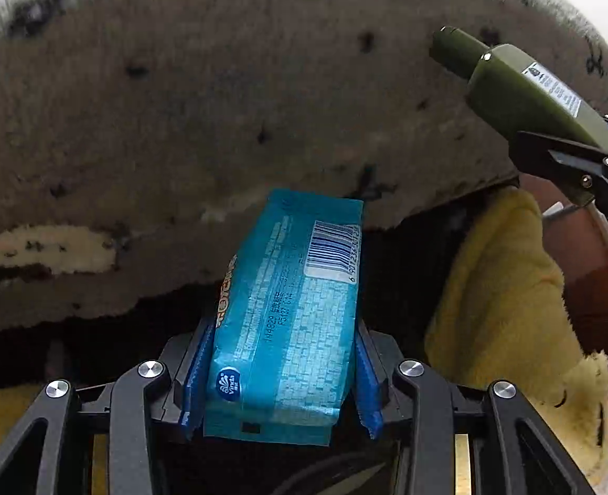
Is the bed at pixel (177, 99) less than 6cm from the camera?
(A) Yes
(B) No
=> B
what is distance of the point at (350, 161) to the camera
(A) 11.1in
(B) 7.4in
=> B
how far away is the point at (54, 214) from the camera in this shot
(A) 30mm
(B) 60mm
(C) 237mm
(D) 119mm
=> D
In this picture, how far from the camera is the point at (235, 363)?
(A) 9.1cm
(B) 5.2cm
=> A
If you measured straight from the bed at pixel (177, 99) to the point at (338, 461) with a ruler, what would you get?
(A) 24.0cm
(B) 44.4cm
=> B
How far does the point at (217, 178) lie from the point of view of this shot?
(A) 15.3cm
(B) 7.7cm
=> A
